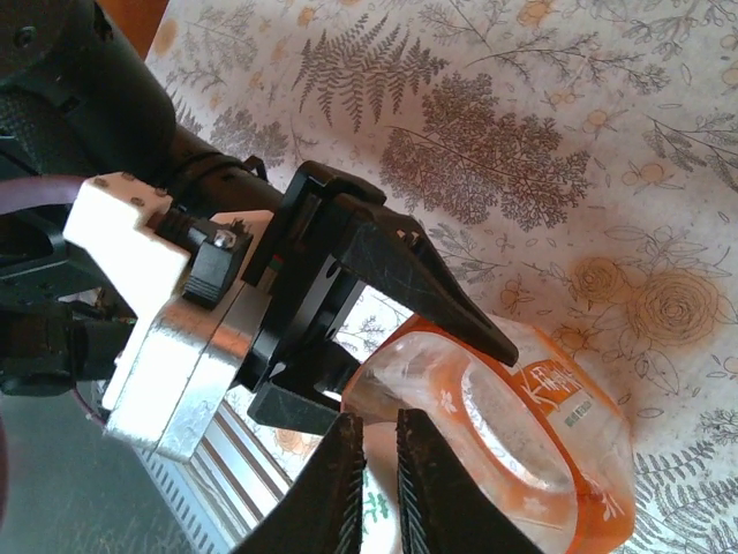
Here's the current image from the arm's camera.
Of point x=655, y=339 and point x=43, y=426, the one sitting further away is point x=43, y=426.
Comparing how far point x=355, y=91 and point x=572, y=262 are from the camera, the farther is point x=355, y=91.
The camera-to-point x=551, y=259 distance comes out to 277 mm.
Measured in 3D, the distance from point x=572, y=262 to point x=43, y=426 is 681 mm.
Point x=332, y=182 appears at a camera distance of 160 mm.
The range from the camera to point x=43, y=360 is 383 mm.
